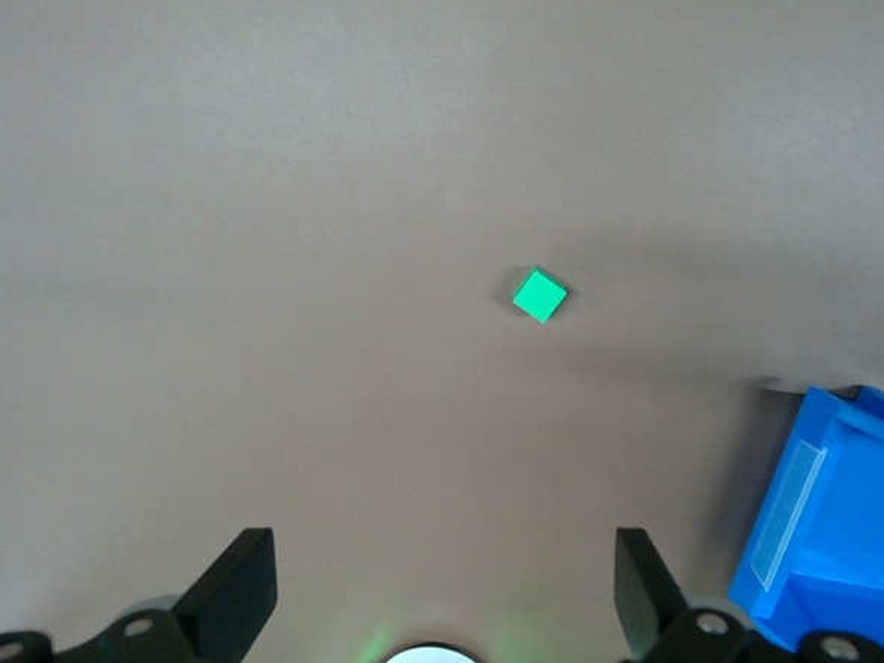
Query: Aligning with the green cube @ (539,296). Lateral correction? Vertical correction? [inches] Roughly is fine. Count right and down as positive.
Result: 2, -3
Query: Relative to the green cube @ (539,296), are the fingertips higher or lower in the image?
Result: lower
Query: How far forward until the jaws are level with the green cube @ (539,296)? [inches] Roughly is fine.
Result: 15
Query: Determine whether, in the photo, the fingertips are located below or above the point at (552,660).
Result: above
